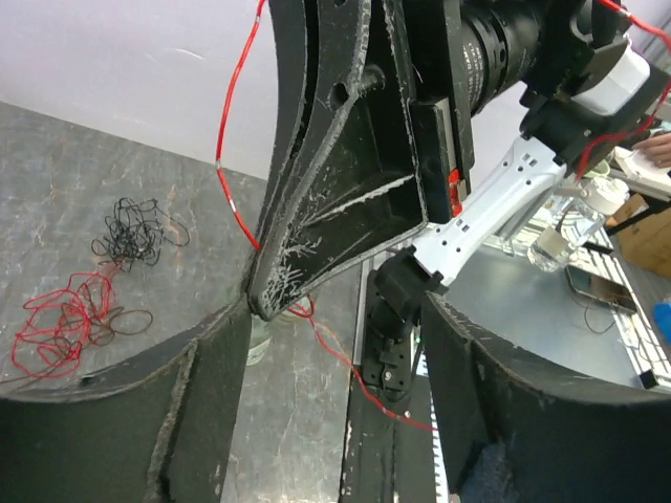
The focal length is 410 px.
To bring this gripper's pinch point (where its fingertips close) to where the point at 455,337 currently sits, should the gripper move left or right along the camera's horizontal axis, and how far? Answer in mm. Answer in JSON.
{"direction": "right", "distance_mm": 32}

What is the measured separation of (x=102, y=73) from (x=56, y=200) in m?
0.248

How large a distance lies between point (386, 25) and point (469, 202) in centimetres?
37.9

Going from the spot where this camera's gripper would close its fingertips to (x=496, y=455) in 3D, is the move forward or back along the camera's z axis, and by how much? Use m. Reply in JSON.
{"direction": "back", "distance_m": 0.072}

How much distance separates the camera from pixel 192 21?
0.621m

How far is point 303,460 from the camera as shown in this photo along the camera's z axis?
0.459 metres

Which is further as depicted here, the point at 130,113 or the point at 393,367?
the point at 130,113

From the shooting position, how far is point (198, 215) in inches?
25.82

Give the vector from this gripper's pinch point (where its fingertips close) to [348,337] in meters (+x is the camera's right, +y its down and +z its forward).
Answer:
(0.012, 0.102, 0.435)

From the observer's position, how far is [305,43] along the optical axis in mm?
147

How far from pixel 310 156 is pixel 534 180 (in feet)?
1.289

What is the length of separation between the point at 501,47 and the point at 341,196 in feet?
0.360

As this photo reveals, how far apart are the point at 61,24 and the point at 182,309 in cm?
50.5

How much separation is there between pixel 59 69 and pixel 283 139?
758mm

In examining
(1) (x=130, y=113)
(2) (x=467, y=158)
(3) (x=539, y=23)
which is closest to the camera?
(2) (x=467, y=158)

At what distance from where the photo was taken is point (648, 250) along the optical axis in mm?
2425

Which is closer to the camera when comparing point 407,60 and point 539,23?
point 407,60

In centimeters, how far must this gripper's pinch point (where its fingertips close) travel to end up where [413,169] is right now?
6.2

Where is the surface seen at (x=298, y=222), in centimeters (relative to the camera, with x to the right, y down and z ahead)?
(-1.6, -1.1, 14.6)

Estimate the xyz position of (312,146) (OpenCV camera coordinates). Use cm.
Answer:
(-1.0, -3.7, 14.4)

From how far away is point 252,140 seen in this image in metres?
0.750

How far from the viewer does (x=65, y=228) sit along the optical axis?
22.36 inches

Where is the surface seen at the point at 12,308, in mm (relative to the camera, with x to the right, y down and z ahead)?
(-386, 66, 476)

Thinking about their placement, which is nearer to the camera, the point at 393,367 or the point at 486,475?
the point at 486,475

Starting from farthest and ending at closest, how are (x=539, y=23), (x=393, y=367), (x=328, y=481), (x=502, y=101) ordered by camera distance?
(x=502, y=101), (x=393, y=367), (x=328, y=481), (x=539, y=23)

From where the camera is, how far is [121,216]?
1.999ft

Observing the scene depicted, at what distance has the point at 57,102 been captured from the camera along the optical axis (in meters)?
0.734
